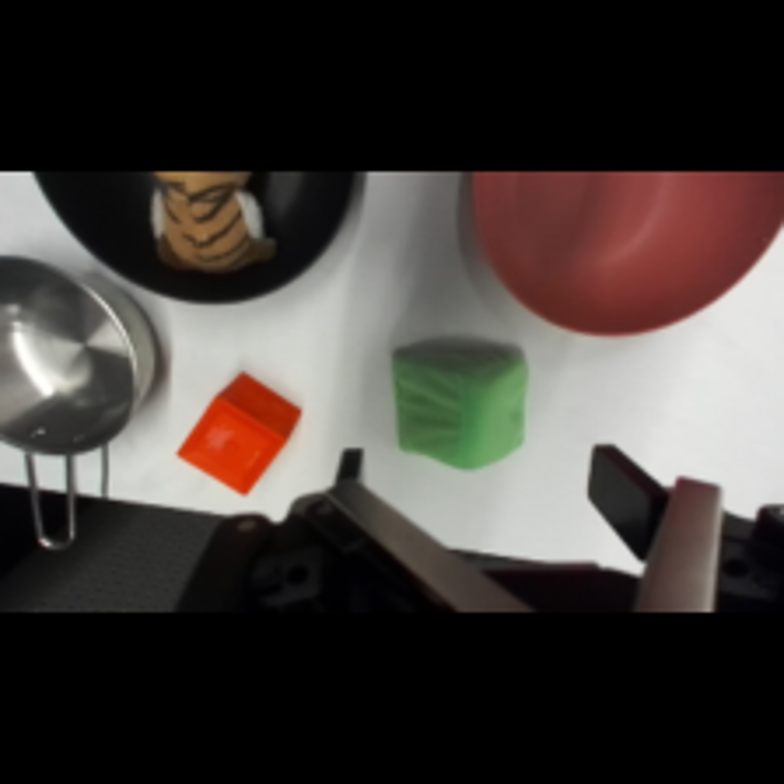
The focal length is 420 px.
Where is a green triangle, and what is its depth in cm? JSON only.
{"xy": [460, 400], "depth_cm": 28.7}
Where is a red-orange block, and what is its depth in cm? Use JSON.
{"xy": [239, 432], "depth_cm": 28.9}
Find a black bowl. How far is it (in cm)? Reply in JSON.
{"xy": [110, 229], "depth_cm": 24.9}
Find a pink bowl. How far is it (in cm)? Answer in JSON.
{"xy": [621, 246], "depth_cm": 28.6}
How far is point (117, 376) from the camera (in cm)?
32.2
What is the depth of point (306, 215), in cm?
27.8
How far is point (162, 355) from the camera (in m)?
0.32
